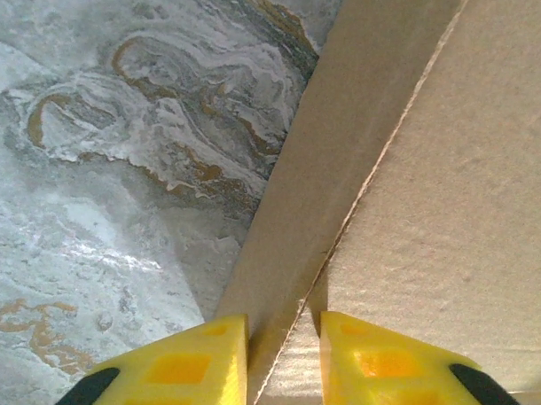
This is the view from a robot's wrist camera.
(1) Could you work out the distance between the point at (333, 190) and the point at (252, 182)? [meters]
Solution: Around 0.035 m.
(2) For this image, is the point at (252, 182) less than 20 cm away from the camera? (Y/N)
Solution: Y
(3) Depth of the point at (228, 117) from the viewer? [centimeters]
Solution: It's 10.1 cm away.
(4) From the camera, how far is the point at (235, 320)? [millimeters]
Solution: Depth: 84 mm.
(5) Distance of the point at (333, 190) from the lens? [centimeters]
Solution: I'd say 8.5 cm.
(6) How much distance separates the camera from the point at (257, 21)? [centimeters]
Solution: The camera is 9.2 cm from the point at (257, 21).
